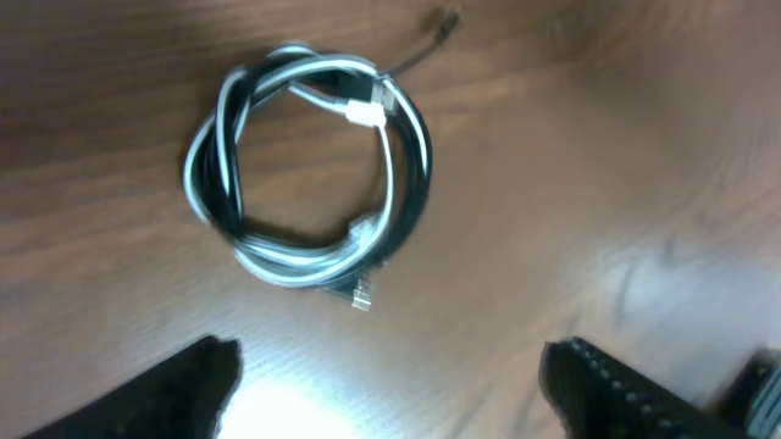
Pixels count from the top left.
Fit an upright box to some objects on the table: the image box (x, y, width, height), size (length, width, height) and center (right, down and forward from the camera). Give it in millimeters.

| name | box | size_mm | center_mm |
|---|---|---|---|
| coiled cable | [183, 43, 249, 267] | [129, 124, 23] | [-39, -27, 221] |

